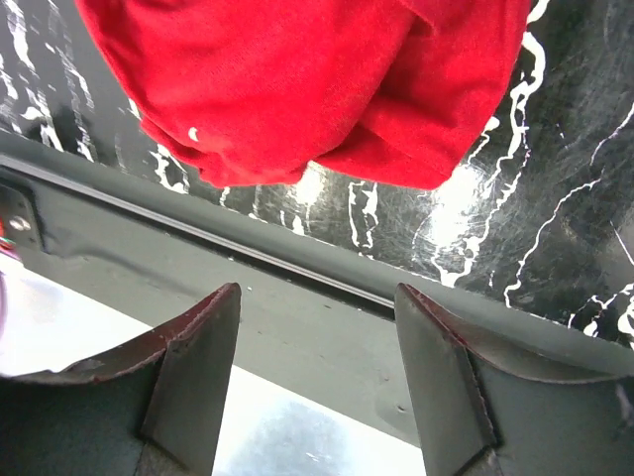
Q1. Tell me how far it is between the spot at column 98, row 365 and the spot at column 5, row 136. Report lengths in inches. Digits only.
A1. 15.2

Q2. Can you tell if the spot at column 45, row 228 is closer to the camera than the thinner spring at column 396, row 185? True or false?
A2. not in this picture

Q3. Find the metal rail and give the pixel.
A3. column 327, row 328

